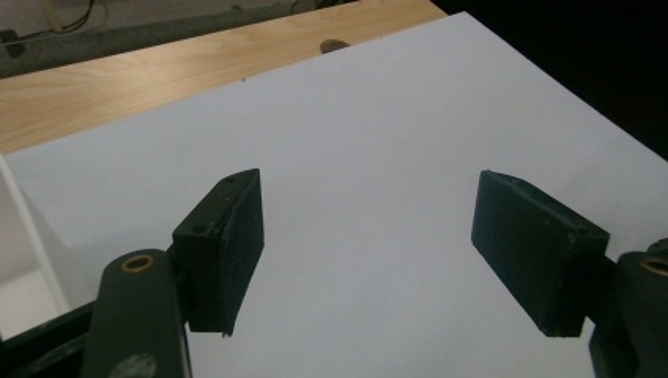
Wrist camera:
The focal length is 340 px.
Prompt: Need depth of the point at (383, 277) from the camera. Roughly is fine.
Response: 258 mm

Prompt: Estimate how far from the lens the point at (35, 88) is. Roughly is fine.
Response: 300 mm

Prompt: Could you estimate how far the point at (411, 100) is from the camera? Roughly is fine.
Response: 382 mm

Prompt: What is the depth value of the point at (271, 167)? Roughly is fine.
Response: 290 mm

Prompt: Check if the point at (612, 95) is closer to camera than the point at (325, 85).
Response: no

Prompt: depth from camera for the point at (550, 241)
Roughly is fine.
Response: 74 mm

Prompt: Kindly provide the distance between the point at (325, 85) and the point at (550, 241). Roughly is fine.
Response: 317 mm

